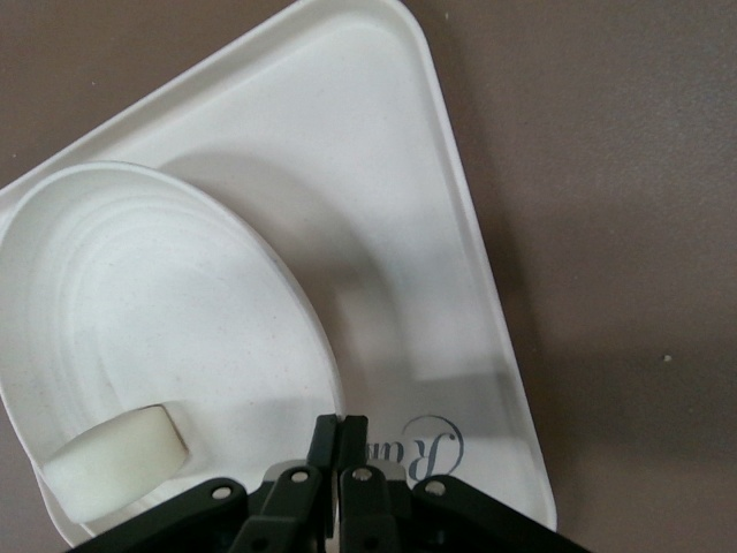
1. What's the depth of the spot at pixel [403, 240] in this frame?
16.5 centimeters
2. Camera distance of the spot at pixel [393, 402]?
18.0 centimeters
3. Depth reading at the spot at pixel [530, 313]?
15.4 centimeters
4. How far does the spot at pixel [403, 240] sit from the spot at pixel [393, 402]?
6.6 centimeters
